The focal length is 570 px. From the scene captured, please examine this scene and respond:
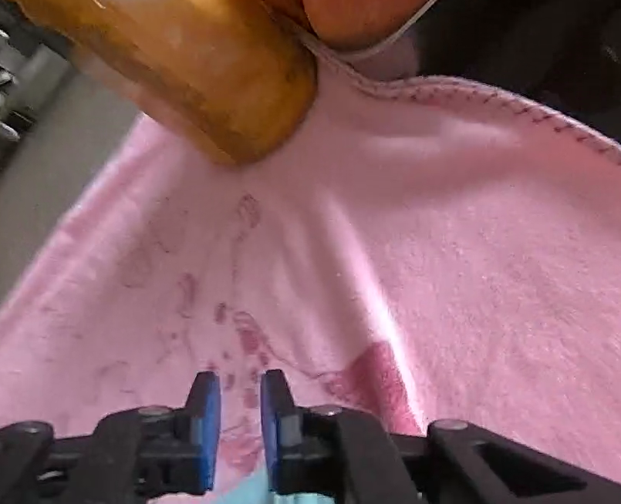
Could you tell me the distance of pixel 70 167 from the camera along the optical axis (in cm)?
162.0

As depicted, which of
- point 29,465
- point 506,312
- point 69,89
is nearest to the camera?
point 29,465

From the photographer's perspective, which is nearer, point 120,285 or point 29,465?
point 29,465

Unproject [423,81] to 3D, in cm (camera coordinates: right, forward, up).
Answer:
(5.0, 24.0, 7.4)

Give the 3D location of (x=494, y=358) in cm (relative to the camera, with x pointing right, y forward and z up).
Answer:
(6.1, 18.1, -3.5)

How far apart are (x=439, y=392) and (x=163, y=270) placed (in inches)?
7.60

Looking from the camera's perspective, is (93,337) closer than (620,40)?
No

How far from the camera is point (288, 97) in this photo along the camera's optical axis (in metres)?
0.29

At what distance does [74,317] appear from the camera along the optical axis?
373mm

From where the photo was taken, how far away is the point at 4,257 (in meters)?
1.71

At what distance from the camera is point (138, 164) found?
39.8 cm

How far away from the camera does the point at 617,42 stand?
0.20 meters

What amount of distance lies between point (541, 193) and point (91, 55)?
20.1 cm

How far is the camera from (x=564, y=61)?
211mm

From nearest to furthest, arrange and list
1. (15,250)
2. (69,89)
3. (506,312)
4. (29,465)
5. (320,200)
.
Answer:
1. (29,465)
2. (506,312)
3. (320,200)
4. (15,250)
5. (69,89)

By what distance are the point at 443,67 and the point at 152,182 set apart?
0.22 meters

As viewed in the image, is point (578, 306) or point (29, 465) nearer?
point (29, 465)

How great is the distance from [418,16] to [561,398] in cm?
15.6

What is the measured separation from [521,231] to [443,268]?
3.2 centimetres

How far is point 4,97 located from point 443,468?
2.31 meters

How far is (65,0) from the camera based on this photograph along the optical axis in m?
0.21

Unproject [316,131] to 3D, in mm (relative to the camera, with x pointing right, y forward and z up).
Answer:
(4, 287, 61)

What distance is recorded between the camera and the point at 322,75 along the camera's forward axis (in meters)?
0.30
